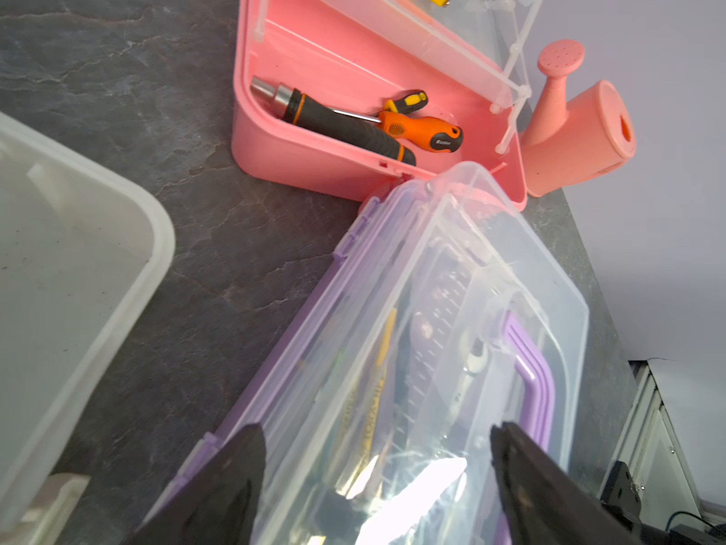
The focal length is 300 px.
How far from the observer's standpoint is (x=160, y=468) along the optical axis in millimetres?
173

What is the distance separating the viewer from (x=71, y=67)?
186 millimetres

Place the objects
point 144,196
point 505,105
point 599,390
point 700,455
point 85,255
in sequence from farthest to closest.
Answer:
point 700,455
point 599,390
point 505,105
point 85,255
point 144,196

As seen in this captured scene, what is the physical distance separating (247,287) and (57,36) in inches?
6.91

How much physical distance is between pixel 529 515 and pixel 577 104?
426 mm

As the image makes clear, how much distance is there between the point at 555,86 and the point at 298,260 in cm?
32.9

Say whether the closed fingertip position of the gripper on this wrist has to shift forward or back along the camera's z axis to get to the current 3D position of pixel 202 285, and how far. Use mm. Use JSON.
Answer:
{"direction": "forward", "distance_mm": 104}

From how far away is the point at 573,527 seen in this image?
0.059m

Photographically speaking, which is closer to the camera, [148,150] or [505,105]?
[148,150]

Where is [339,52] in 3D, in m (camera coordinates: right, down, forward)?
(-0.022, -0.196, 0.289)

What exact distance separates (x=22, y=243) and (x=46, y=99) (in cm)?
8.0

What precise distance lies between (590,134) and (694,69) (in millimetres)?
207

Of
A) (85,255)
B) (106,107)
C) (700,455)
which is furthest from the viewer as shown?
(700,455)

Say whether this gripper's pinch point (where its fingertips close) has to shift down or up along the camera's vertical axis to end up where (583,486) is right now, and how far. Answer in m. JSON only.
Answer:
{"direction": "down", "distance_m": 0.201}

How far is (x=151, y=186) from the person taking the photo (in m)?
0.196

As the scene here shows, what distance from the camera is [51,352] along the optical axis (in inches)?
6.14

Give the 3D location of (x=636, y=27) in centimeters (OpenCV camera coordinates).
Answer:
(38.5, -32.2, 41.0)

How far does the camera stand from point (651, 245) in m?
0.469

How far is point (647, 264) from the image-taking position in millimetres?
480

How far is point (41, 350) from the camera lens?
0.155 metres

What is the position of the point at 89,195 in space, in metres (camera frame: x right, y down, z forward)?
(-0.118, -0.031, 0.136)

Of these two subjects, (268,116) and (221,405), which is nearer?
(268,116)

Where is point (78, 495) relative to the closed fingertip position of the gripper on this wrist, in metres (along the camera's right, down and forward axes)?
(-0.137, 0.049, 0.053)

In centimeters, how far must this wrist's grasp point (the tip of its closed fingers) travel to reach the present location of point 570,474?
40.8

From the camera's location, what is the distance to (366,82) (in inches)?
11.97

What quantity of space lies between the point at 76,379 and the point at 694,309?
713 mm

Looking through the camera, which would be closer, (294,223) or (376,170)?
(376,170)
